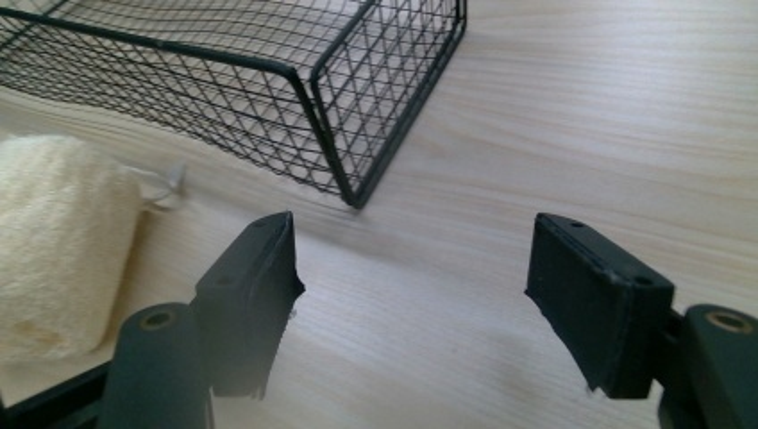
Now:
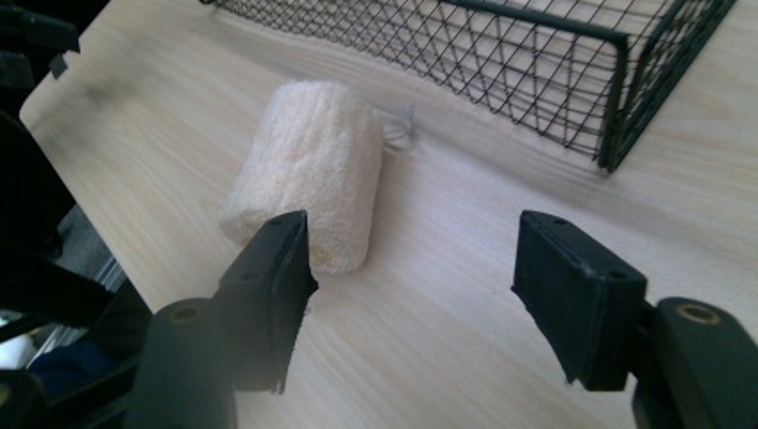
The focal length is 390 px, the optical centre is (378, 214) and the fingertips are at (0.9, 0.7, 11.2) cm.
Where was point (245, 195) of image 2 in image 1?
out of view
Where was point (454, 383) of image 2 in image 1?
out of view
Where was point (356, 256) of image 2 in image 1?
[82, 327]
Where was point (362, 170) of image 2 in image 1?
[93, 227]
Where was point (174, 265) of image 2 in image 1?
out of view
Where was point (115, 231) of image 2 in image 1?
out of view
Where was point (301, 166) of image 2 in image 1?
out of view
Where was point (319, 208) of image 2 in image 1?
[12, 270]
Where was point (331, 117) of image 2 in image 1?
[52, 170]
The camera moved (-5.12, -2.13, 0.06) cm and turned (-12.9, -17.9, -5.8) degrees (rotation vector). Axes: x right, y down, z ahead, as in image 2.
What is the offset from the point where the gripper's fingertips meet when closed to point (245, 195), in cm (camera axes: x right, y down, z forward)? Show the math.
Match in image 1: out of view, so can't triangulate
Depth by eye ≈ 15.6 cm
Right of the camera = (x - centre x) · depth / focal length = (245 - 378) · 15.6 / 390 = -5.3 cm
Down from the camera = (y - centre y) · depth / focal length = (195 - 214) · 15.6 / 390 = -0.8 cm
Offset = (right, down, depth) - fingertips = (-5.3, -0.8, 15.6) - (0.9, 0.7, 11.2) = (-6.2, -1.5, 4.4) cm
If I closed now, would that point be between the fingertips? no
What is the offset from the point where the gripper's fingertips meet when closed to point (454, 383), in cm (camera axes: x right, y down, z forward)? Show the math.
Match in image 1: out of view, so can't triangulate
Depth by eye ≈ 15.8 cm
Right of the camera = (x - centre x) · depth / focal length = (454 - 378) · 15.8 / 390 = 3.1 cm
Down from the camera = (y - centre y) · depth / focal length = (383 - 214) · 15.8 / 390 = 6.8 cm
Offset = (right, down, depth) - fingertips = (3.1, 6.8, 15.8) - (0.9, 0.7, 11.2) = (2.2, 6.1, 4.6) cm
If I closed now, would that point be between the fingertips? no
